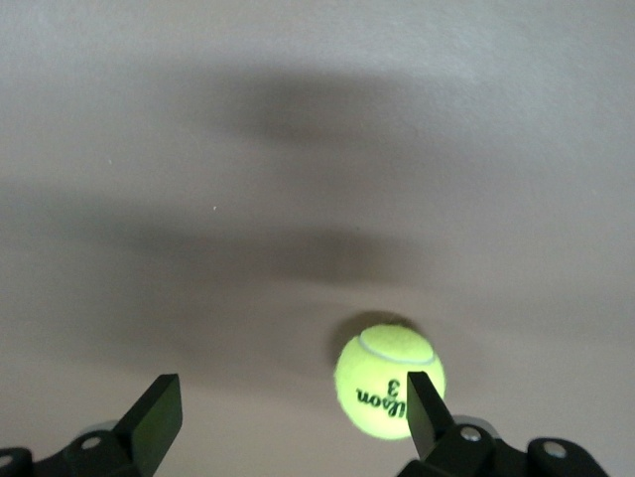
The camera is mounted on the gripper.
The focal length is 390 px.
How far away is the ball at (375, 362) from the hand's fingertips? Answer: 7.2 centimeters
